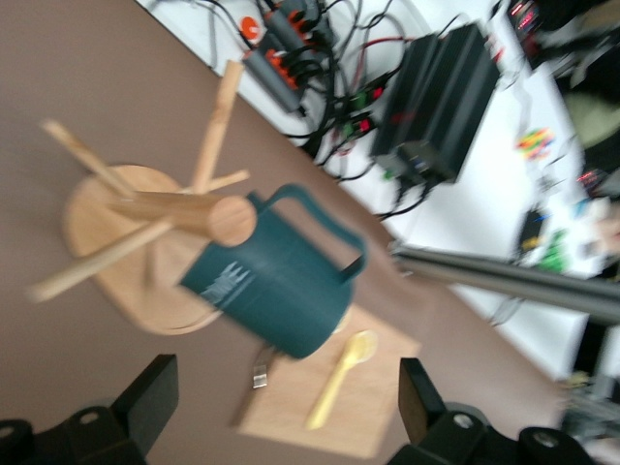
the wooden cutting board located at <276, 409> offset from gripper (L/R) (meters): left by 0.045
the teal cup horizontal side vs hand: left
the wooden cutting board located at <276, 409> depth (from camera) (meters): 0.560
Wrist image vertical direction from the gripper's centerline for the wooden cutting board located at <276, 409>: down
